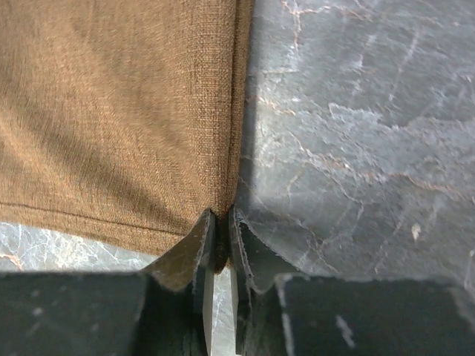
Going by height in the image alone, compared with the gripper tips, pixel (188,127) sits higher.
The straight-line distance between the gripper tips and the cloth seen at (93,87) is 4.2 inches.
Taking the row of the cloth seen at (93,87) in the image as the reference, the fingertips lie below it.
